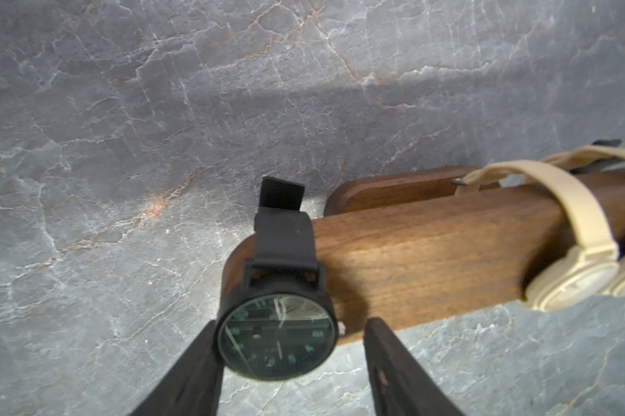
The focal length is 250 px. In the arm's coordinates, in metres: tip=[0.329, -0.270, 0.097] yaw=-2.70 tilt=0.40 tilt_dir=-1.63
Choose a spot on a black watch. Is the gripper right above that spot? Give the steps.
Black watch: at (277, 335)
Going straight down, the gripper lands at: (290, 333)
Gap right in the picture: about -0.007 m
Gap up in the picture: about 0.010 m
Picture right, in the arm's axes = (cos(yaw), sin(yaw)) = (cos(-2.70), sin(-2.70)) = (-0.904, -0.427)
Picture up, in the arm's axes = (-sin(yaw), cos(yaw)) = (0.427, -0.904)
Move = gap right * picture right + gap up * picture up = -0.007 * (-0.904, -0.427) + 0.010 * (0.427, -0.904) = (0.011, -0.006) m
Target = tip + move = (0.329, -0.270) + (0.011, -0.006) = (0.340, -0.276) m
Length of the move = sqrt(0.011^2 + (-0.006)^2) = 0.013 m
Lined up (within 0.02 m)? 0.013 < 0.02, so yes
